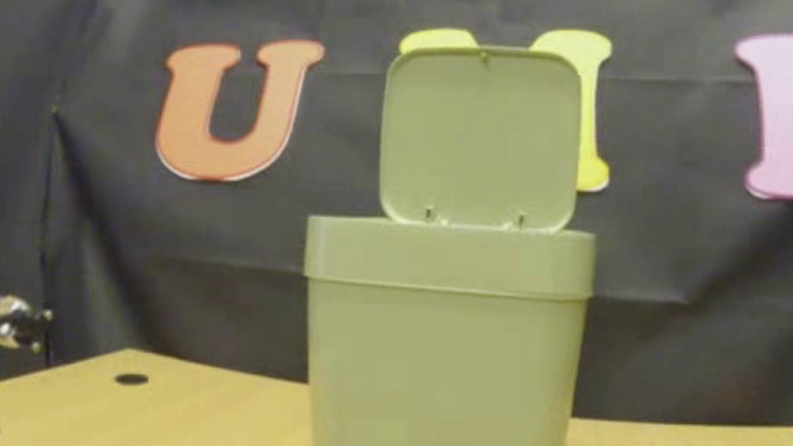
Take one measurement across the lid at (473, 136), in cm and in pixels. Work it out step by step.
True size ~ 19.4 cm
Edge pixels: (381, 130), (579, 143)
Apparent size = sqrt((579 - 381)**2 + (143 - 130)**2) = 198 px
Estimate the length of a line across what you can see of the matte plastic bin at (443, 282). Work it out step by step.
True size ~ 18.8 cm
Edge pixels: (309, 292), (583, 318)
Apparent size = sqrt((583 - 309)**2 + (318 - 292)**2) = 275 px
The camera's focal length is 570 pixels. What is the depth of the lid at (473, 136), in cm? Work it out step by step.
Depth = focal length * true size / apparent size = 570 * 19.4 / 198 = 55.8 cm
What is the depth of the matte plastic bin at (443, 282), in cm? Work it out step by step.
Depth = focal length * true size / apparent size = 570 * 18.8 / 275 = 39.0 cm
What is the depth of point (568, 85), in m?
0.513
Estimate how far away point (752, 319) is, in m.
0.768
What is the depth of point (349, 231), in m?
0.373
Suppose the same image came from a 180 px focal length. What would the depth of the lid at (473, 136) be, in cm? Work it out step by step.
Depth = focal length * true size / apparent size = 180 * 19.4 / 198 = 17.6 cm
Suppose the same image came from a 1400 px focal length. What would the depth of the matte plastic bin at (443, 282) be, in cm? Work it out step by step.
Depth = focal length * true size / apparent size = 1400 * 18.8 / 275 = 95.7 cm
